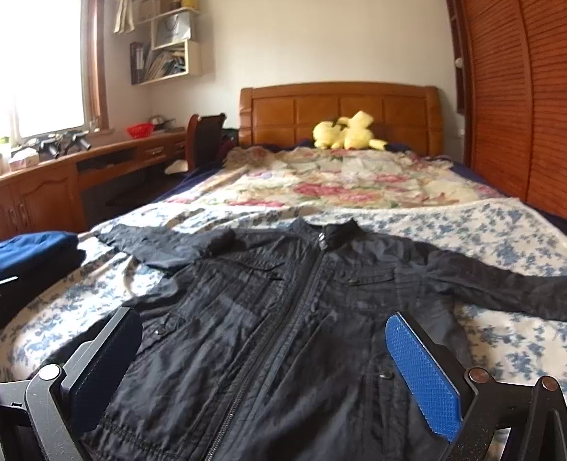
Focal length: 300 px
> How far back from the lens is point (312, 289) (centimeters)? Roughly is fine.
51 cm
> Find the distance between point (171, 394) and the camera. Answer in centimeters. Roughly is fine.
27 cm
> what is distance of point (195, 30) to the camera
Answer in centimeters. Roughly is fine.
187 cm
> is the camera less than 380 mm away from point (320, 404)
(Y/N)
Y
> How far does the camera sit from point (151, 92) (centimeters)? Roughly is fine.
218 cm
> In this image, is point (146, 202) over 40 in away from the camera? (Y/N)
Y
